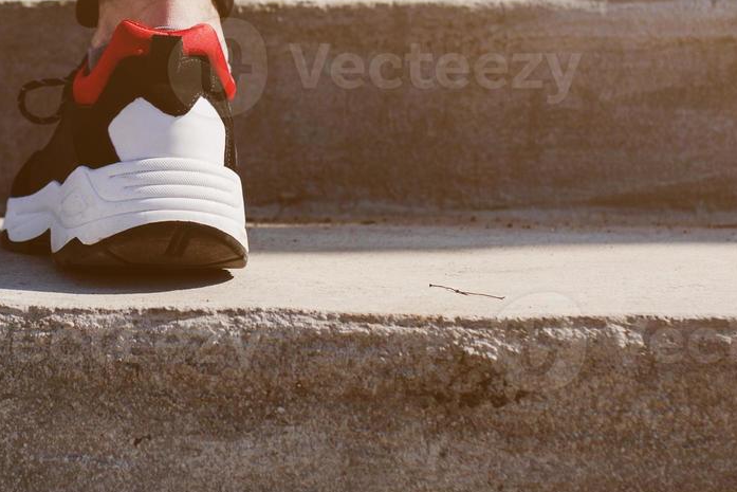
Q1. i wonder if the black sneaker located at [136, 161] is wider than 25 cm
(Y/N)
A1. N

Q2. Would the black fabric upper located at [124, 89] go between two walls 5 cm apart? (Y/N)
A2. N

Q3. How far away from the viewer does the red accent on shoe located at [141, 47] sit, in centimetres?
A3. Around 78 cm.

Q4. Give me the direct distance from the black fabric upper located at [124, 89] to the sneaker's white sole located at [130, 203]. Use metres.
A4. My estimate is 0.07 m.

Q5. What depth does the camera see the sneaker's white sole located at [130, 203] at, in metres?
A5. 0.75 m from the camera.

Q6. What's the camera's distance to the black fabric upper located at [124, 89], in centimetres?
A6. Maybe 79 cm.

